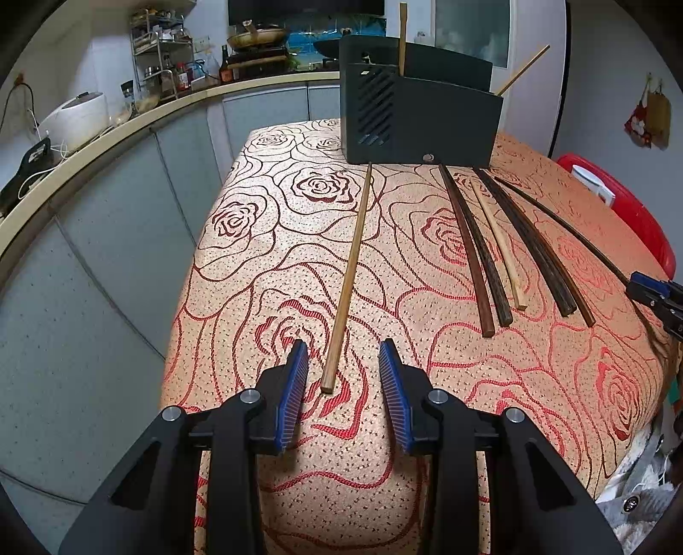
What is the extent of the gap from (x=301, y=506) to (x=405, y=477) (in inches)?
1.79

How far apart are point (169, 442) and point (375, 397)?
90 millimetres

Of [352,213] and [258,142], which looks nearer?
[352,213]

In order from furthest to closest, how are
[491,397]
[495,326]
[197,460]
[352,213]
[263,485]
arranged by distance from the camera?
[352,213]
[495,326]
[491,397]
[263,485]
[197,460]

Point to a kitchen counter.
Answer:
[108, 142]

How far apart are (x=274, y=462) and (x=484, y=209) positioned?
0.864 feet

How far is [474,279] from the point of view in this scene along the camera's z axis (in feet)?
0.526

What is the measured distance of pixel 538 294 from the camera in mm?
153

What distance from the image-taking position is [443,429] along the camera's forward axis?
0.209 ft

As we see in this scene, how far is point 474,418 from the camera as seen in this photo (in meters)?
0.066

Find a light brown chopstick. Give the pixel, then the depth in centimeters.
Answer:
(350, 273), 16.9 centimeters

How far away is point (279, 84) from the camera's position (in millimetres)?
833

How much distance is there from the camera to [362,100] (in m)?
0.240

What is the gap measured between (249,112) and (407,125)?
37.64 inches

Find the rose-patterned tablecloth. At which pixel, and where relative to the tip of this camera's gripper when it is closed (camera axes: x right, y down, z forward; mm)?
(265, 239), offset (-58, -68, 66)

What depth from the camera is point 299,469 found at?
90 millimetres

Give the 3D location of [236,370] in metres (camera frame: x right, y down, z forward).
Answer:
(-0.054, 0.045, 0.123)

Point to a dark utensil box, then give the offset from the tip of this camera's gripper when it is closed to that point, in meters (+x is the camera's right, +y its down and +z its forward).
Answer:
(427,124), offset (0.105, -0.226, 0.133)

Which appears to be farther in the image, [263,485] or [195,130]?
[195,130]

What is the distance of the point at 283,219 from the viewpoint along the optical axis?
21.7cm

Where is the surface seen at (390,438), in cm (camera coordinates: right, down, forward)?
(2.2, 6.8, 10.0)

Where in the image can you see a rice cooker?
(77, 120)
